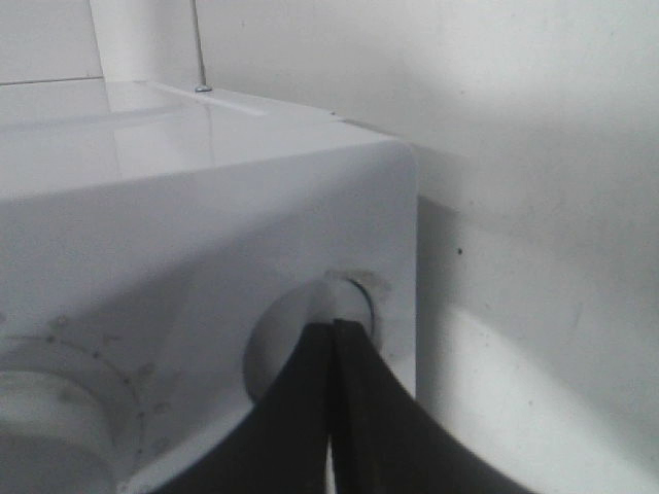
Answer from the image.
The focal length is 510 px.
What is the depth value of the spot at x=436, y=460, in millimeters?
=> 66 millimeters.
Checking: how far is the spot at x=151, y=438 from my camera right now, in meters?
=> 0.104 meters.
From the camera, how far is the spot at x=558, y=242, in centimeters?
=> 11.1 centimeters.
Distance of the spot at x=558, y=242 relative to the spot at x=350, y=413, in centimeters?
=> 6.1 centimeters.
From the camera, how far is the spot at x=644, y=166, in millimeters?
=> 92 millimeters.
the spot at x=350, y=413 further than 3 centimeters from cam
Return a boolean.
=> True
